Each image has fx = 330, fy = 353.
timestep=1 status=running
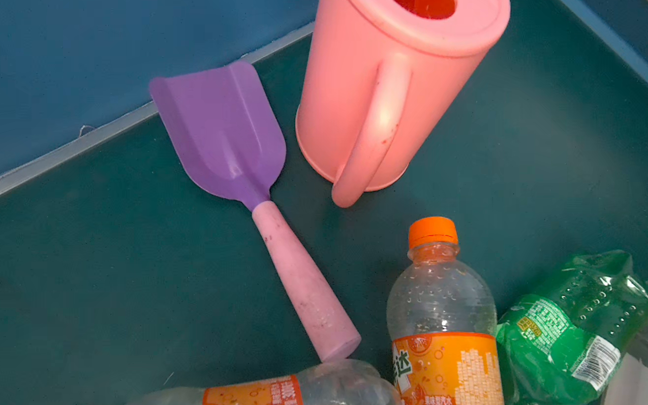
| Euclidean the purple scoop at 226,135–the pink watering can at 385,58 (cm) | 12.3 |
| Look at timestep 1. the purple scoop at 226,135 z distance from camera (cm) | 23.9 |
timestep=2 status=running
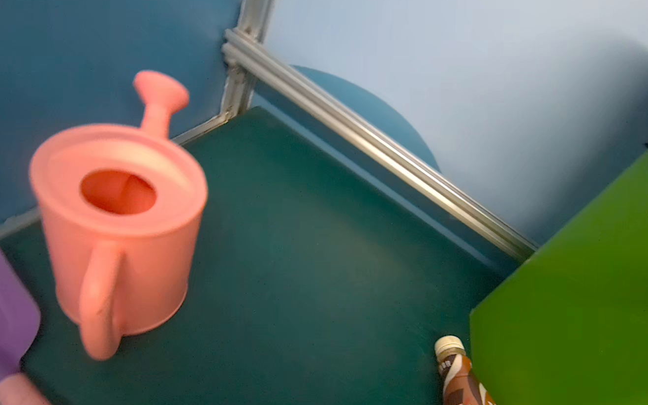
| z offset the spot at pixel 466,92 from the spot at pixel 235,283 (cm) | 14.4 |
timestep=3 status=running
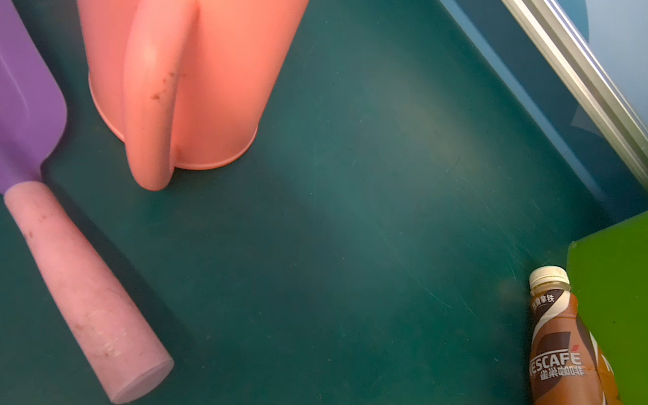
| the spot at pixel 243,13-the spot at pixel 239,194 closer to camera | spot at pixel 243,13 |
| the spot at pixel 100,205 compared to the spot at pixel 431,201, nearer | spot at pixel 100,205 |
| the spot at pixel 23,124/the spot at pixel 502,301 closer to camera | spot at pixel 23,124 |
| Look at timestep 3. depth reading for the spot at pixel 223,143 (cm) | 19.7 |
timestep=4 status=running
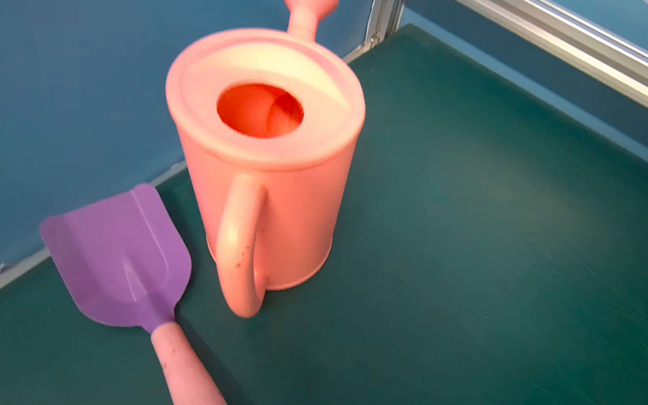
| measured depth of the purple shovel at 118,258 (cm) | 22.3 |
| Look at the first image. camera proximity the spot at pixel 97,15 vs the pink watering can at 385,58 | pink watering can at 385,58 |
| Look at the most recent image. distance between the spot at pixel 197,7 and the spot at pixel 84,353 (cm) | 24.3 |
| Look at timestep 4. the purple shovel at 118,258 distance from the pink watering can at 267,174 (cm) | 14.0 |
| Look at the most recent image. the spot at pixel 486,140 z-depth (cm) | 36.7 |
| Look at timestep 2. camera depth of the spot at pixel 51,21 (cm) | 29.9 |
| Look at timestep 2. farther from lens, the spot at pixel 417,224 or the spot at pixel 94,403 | spot at pixel 417,224 |
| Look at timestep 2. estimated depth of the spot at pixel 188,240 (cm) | 23.9 |
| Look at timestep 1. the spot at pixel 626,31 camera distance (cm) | 41.3 |
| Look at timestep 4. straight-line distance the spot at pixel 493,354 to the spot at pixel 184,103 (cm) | 24.3 |
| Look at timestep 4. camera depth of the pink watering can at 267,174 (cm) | 15.1 |
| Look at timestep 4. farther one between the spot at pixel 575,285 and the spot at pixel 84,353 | spot at pixel 575,285 |
